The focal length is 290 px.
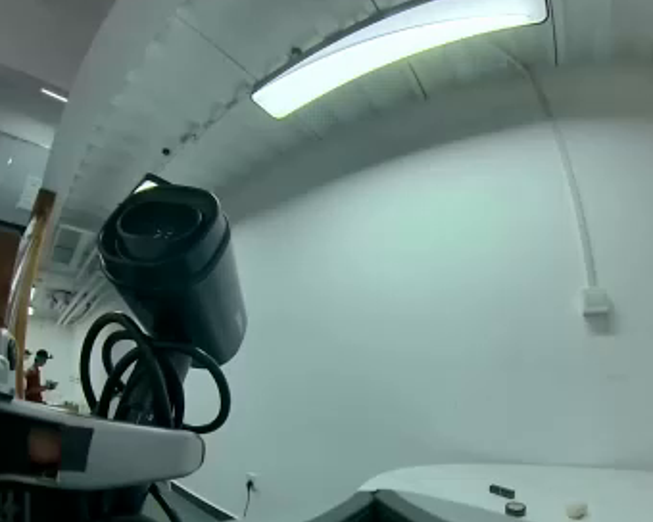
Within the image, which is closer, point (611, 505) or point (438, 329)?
point (611, 505)

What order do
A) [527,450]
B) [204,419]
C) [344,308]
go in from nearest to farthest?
[527,450]
[344,308]
[204,419]

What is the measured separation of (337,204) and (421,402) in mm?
1135

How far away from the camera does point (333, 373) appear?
131.2 cm

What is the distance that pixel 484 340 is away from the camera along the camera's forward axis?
95.4 centimetres

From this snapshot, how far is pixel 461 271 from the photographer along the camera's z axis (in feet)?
3.64

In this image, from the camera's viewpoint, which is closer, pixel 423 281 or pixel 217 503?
pixel 423 281

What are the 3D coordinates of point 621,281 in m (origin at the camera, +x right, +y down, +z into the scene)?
(1.016, -0.002, 0.730)

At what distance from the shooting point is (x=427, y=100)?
156.9 centimetres

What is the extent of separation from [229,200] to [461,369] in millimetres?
2191

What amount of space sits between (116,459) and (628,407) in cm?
122.4

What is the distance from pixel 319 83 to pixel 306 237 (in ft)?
2.63

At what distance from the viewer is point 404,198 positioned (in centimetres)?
141.2

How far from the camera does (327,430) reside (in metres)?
1.22

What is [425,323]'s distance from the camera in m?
1.12

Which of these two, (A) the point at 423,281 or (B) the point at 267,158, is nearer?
(A) the point at 423,281

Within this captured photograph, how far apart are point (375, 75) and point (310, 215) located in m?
0.86

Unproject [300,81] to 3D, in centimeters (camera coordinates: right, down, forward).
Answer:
(-12.4, -76.7, 123.2)

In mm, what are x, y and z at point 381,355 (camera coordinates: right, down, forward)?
(233, 405, 1192)

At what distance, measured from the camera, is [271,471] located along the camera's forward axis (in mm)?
1348

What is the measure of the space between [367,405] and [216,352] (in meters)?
1.15

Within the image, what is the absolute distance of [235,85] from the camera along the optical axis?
1648mm

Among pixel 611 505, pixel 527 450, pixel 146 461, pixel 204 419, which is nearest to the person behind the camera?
pixel 146 461
